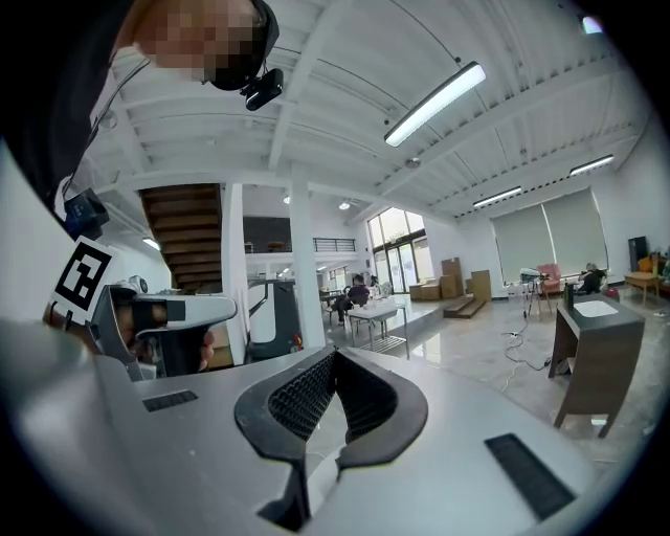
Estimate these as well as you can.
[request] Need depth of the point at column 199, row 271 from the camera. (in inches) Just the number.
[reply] 98.9
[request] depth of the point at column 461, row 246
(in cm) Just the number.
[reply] 408.3
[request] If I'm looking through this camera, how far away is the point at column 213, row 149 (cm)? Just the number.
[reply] 128.9
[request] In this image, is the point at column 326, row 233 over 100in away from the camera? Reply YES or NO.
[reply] YES
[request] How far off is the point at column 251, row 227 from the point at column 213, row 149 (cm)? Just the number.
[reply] 569.0
